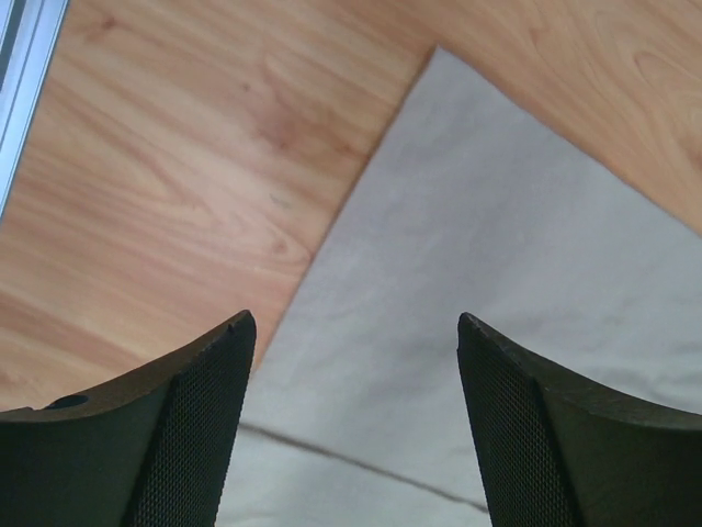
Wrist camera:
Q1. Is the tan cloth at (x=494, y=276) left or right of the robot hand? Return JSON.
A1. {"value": "right"}

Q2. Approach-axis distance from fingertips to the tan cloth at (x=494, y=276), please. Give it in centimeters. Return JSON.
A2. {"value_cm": 8.5}

